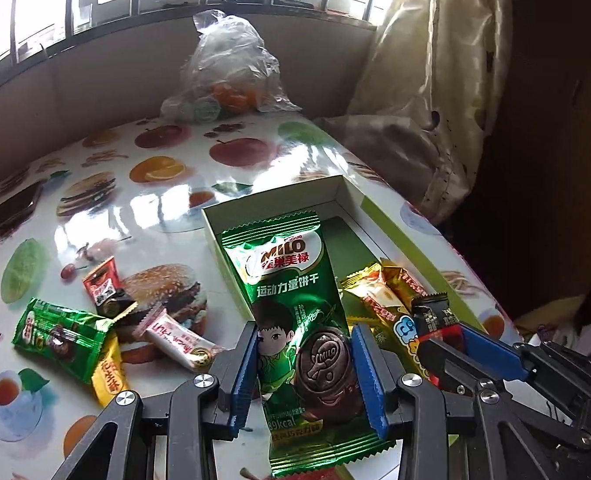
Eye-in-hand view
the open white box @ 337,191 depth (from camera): 0.28 m
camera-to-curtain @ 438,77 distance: 0.46 m
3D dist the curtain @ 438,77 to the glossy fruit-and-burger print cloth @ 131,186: 0.62 m
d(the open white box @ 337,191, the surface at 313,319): 0.19 m
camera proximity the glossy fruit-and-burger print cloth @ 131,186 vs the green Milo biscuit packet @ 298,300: The green Milo biscuit packet
